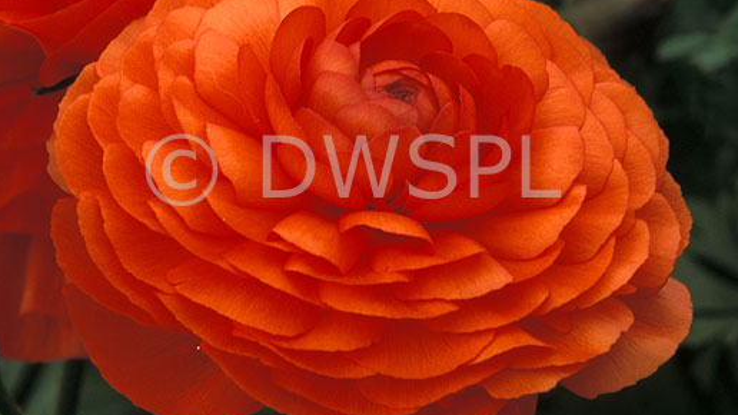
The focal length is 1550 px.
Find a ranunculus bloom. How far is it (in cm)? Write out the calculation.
Location: (366, 259)
Edges: (57, 156), (671, 268)
Apparent span = √((671 - 57)² + (268 - 156)²) = 624 px
Real span ≈ 9.4 cm
Distance from the camera = focal length × real span / apparent span = 1550 × 9.4 / 624 = 23.3 cm
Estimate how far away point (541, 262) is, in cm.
22.9
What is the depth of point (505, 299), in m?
0.23
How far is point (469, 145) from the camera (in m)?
0.23
